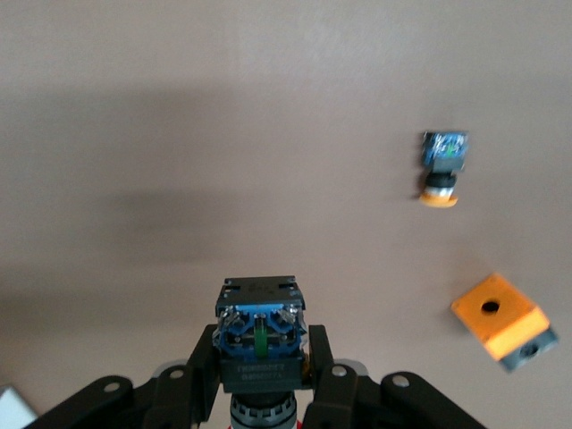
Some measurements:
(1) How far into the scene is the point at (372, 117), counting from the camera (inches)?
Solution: Approx. 14.0 inches.
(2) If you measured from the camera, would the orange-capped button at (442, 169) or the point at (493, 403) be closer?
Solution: The orange-capped button at (442, 169).
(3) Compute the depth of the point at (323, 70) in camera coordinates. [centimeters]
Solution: Approx. 33.3 centimeters.
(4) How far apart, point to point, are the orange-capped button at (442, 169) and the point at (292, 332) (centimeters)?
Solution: Approx. 28.6 centimeters.
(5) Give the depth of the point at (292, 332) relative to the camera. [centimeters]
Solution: Approx. 13.4 centimeters.
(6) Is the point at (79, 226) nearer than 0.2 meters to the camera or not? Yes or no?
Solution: No.
